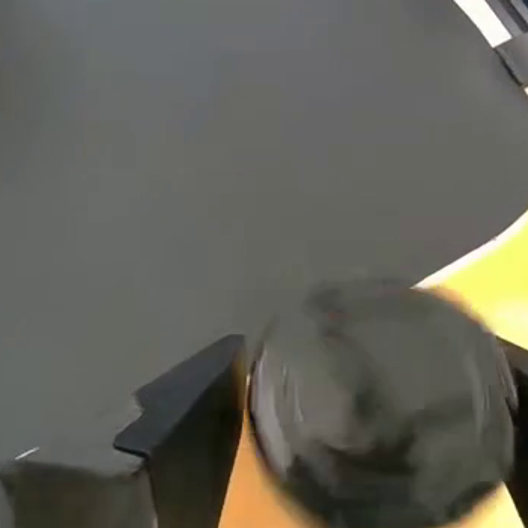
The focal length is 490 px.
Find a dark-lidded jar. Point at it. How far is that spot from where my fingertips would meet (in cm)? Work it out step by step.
Where the fingertips would meet: at (353, 361), depth ≈ 11.0 cm
Dark-lidded jar: at (378, 405), depth ≈ 8.0 cm
Ahead = object depth - fingertip depth = 8.0 - 11.0 = -3.0 cm
Right of the fingertips ≈ 0.1 cm
Down from the fingertips ≈ 0.2 cm
Distance = sqrt(ahead^2 + right^2 + down^2) = sqrt((-3.0)^2 + 0.1^2 + 0.2^2) = 3.0 cm
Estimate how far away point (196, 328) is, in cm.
19.0
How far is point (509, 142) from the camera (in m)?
0.231
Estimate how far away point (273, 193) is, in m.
0.213
